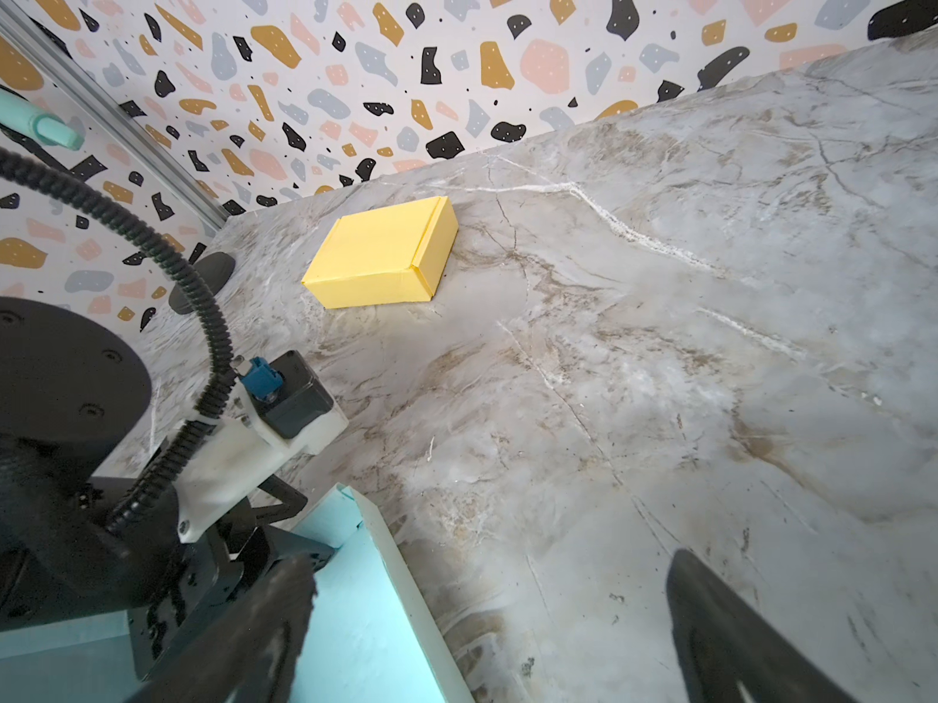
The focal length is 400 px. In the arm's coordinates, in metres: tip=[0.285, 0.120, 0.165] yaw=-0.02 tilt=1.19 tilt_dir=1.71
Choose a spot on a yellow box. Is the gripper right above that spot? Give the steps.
Yellow box: pixel (379, 262)
Going straight down, the gripper lands at: (599, 637)
Gap right in the image ≈ -0.155 m
Gap up in the image ≈ 0.295 m
Image right, in the arm's axes = (cos(yaw), sin(yaw)) = (cos(-0.02), sin(-0.02)) = (1.000, -0.020)
Image up, in the arm's axes = (-sin(yaw), cos(yaw)) = (0.020, 1.000)
Move = gap right × image right + gap up × image up = -0.155 × (1.000, -0.020) + 0.295 × (0.020, 1.000) = (-0.149, 0.298) m
Goal = tip + move = (0.285, 0.120) + (-0.149, 0.298) = (0.136, 0.418) m
Length of the move = √((-0.149)² + 0.298²) = 0.333 m
Lined up (within 0.02 m)? 0.333 ≥ 0.02, so no
